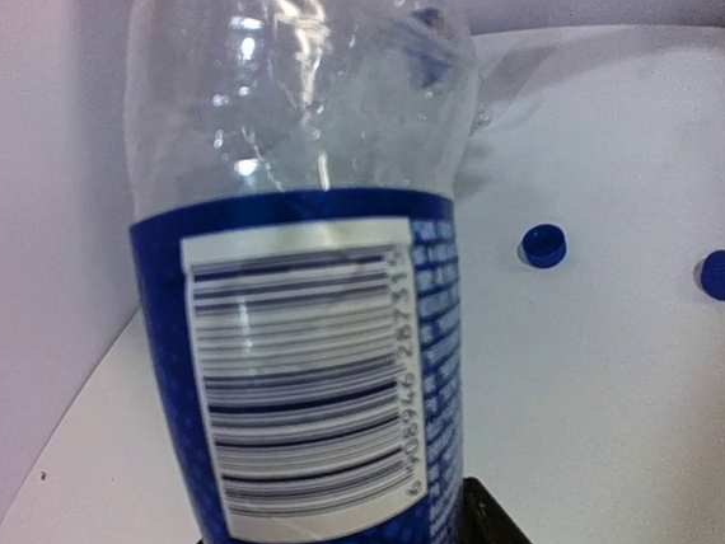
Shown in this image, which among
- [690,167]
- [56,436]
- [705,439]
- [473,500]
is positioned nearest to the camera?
[473,500]

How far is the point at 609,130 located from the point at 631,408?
246 millimetres

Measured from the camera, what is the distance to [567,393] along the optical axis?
8.52 inches

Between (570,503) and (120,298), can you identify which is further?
(120,298)

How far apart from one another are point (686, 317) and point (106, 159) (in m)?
0.61

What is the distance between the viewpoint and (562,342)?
237 millimetres

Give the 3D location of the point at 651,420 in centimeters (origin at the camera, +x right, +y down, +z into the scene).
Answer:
(15.0, 7.7, 18.2)

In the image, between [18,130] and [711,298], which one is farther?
[18,130]

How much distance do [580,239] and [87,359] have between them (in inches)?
23.45

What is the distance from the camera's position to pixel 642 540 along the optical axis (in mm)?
148

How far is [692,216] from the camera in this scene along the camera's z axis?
0.23 m

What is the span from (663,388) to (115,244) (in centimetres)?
59.7

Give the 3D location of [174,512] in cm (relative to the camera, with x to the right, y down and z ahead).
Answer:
(-15.3, 19.5, 29.2)

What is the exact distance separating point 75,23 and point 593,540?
2.278 ft

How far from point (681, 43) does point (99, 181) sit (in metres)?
0.72

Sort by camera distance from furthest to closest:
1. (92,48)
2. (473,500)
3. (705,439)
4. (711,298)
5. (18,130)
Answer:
(92,48) → (18,130) → (711,298) → (705,439) → (473,500)

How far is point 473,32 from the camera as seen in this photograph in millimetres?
611

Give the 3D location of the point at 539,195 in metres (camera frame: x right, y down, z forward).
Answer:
(0.139, -0.061, 0.318)

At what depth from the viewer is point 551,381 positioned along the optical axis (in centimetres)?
22.6

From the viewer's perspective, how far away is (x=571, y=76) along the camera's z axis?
39.7 centimetres

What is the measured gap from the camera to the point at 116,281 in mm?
523

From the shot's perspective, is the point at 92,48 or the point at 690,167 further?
the point at 92,48

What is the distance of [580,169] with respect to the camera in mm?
312
